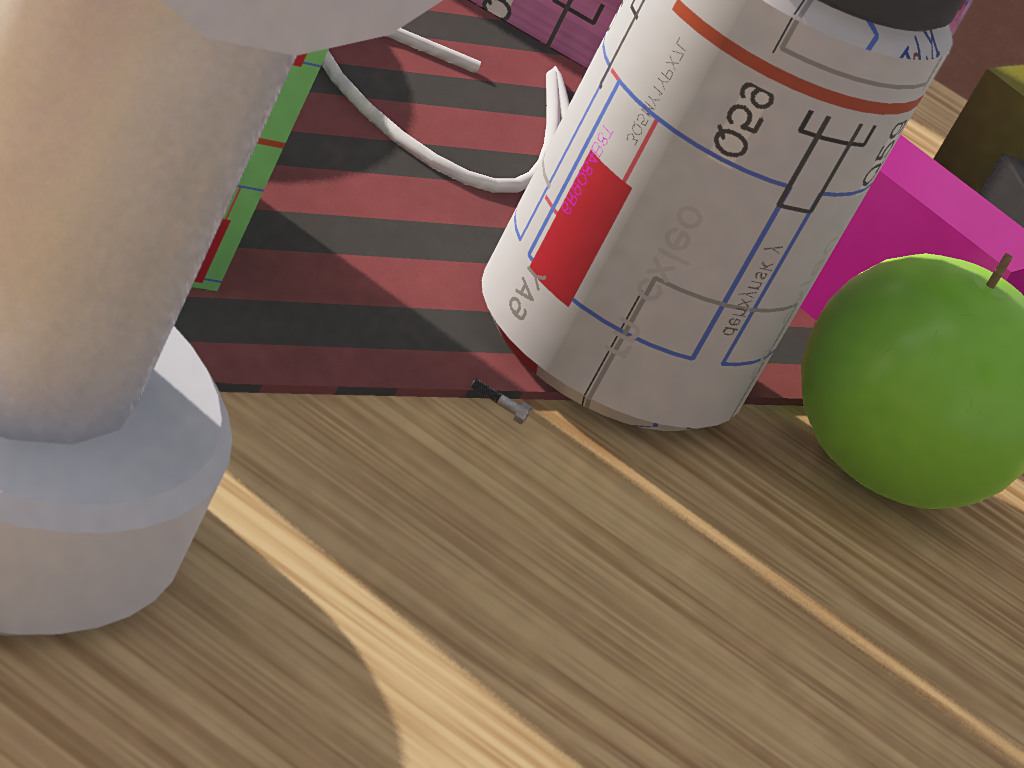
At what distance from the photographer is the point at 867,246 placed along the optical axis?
32.98 inches

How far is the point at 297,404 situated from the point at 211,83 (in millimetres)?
174

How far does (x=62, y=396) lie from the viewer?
55.9cm

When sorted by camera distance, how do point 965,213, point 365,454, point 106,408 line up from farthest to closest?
point 965,213
point 365,454
point 106,408

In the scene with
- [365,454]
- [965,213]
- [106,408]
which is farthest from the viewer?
[965,213]

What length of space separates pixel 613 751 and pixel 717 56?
178mm

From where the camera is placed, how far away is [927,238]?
825mm

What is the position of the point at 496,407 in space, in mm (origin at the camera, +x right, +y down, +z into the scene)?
(-4, 6, 730)

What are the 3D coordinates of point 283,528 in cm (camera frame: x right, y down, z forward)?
(-5.2, 3.3, 64.2)

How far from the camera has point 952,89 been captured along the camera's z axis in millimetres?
3281

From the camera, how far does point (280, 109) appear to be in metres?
0.68

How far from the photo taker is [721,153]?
700mm

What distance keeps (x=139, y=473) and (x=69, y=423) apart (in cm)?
1.8

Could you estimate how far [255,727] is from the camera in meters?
0.58

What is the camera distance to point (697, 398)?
2.431 ft

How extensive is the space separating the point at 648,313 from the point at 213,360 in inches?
4.56

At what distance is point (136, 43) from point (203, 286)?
7.65 inches

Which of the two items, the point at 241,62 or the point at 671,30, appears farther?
the point at 671,30

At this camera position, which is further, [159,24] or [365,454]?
[365,454]

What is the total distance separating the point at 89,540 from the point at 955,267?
0.30 m

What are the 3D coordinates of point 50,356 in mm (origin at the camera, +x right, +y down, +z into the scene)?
(-90, -5, 551)

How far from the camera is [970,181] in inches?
37.60
